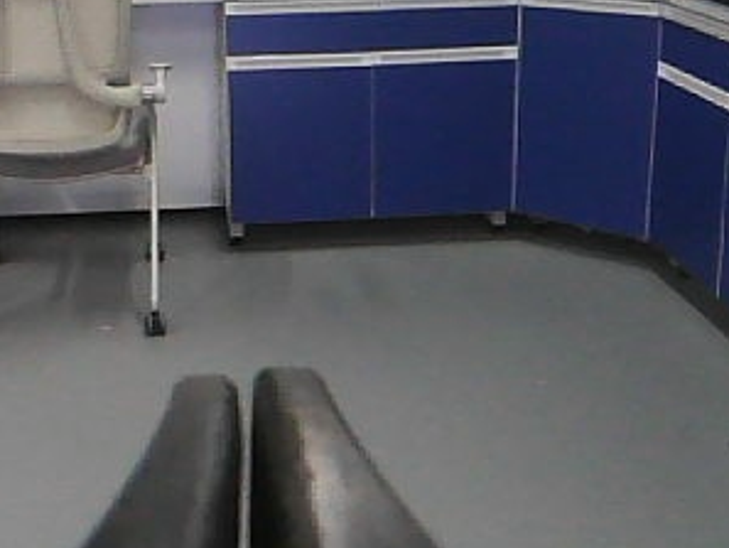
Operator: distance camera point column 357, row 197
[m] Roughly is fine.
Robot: It's about 3.27 meters away.
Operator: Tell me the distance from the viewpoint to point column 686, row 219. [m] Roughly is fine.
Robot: Maybe 2.89 meters.
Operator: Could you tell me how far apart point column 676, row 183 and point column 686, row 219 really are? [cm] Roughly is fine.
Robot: Just about 10 centimeters.
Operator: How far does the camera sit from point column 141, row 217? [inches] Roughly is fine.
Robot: Roughly 139 inches from the viewpoint.
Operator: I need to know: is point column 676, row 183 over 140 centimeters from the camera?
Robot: Yes.
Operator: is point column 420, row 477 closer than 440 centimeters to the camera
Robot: Yes.
